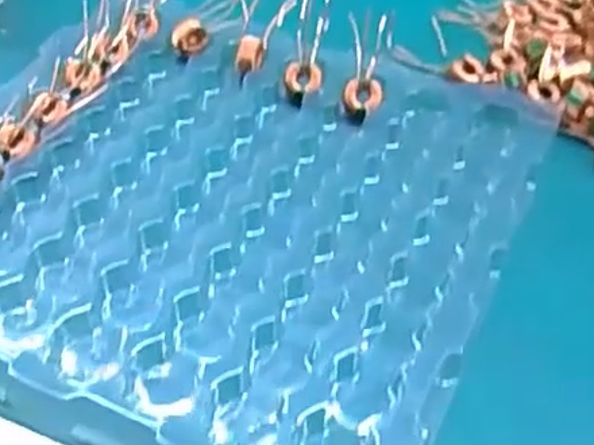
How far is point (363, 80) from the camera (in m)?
0.47
